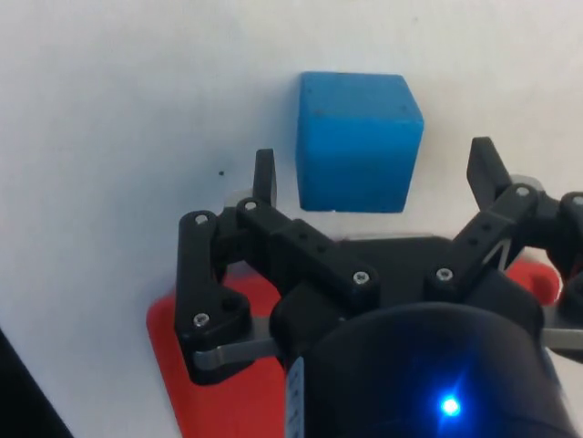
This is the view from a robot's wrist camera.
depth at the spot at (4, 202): 31.1 centimeters.
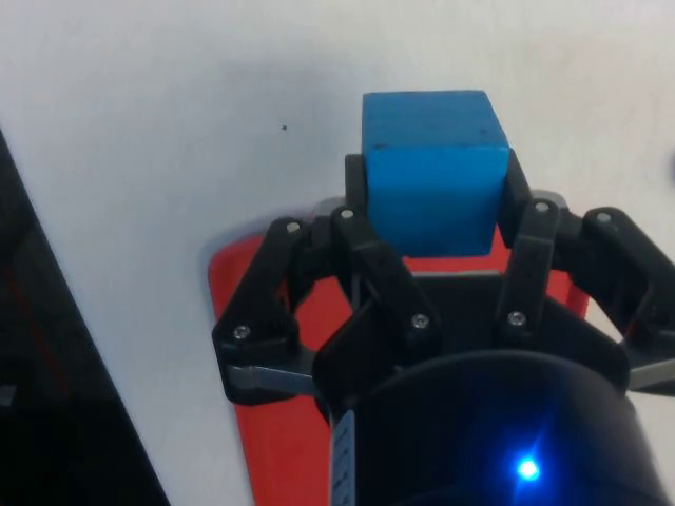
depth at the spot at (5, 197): 130.1 centimeters.
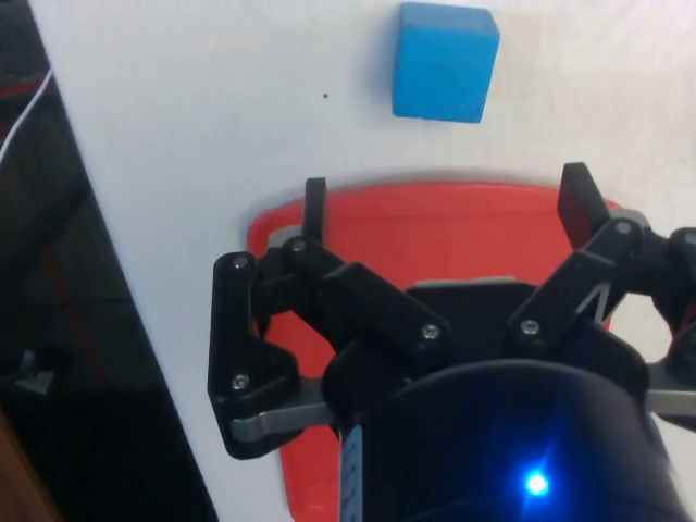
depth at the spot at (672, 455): 58.7 centimeters.
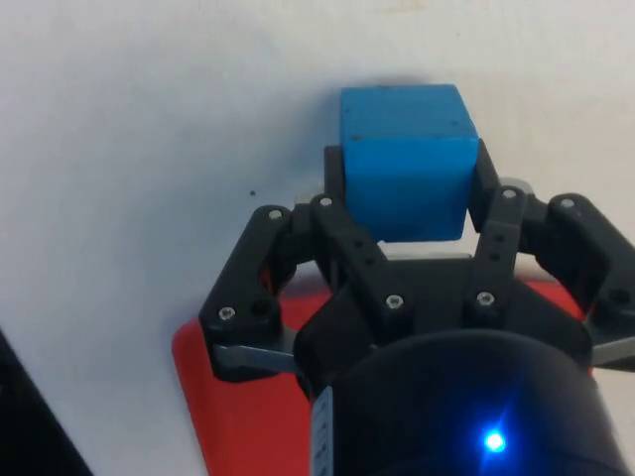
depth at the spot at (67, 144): 29.4 centimeters.
